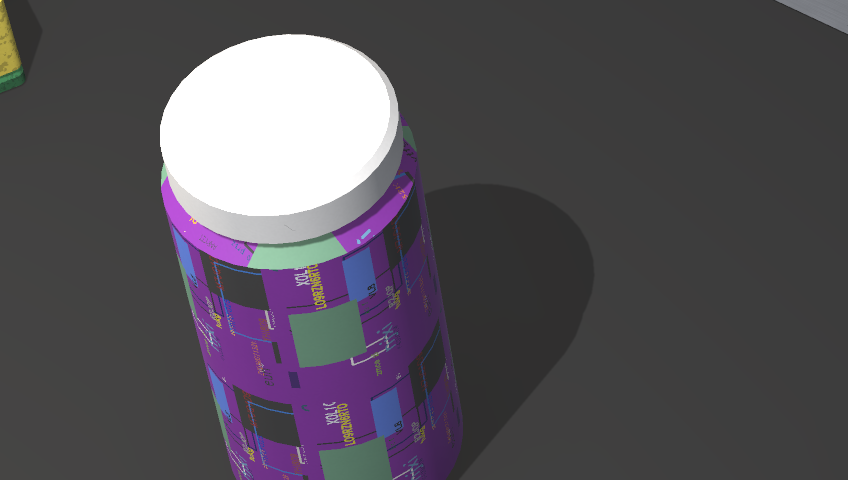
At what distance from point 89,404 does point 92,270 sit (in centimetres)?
5.0

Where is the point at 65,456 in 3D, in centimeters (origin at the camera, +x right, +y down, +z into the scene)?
(-10.3, 6.2, 107.2)

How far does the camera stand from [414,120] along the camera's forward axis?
1.139m

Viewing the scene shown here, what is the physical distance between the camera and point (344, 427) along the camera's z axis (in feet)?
3.280

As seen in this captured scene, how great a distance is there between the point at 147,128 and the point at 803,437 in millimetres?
235

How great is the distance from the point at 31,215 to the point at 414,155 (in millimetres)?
203

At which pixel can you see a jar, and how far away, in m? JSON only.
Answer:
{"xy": [310, 264], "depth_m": 0.947}

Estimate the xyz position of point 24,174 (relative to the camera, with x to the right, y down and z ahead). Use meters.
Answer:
(-0.122, -0.020, 1.142)

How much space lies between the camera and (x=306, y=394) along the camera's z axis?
988 millimetres

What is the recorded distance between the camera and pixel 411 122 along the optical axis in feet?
3.734

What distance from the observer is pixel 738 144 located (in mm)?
1118

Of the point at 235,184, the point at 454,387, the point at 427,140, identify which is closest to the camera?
the point at 235,184

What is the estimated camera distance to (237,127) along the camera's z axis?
953 millimetres

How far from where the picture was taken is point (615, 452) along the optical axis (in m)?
1.051

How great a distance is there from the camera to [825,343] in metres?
1.067

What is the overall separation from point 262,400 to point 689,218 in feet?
0.554

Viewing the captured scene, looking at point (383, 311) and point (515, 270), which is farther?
point (515, 270)
